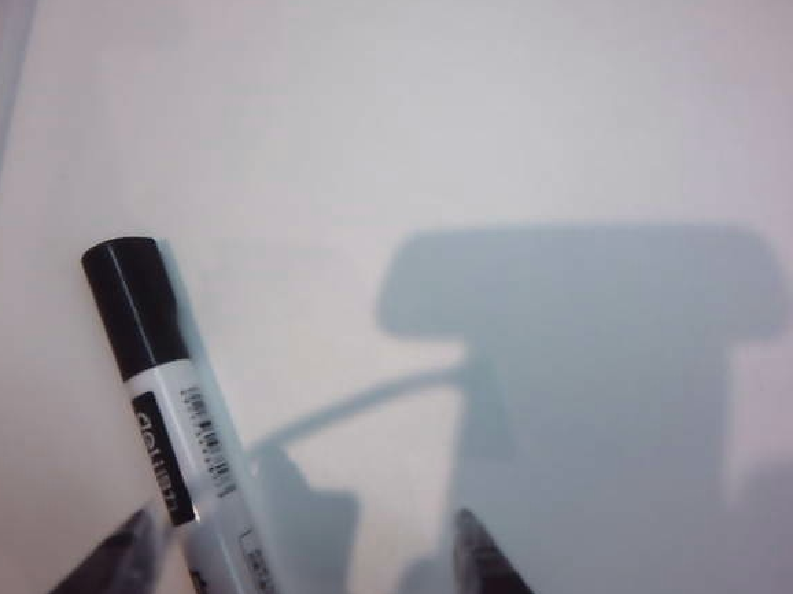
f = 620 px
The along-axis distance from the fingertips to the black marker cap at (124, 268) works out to 56 mm.
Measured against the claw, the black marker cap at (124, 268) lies left.
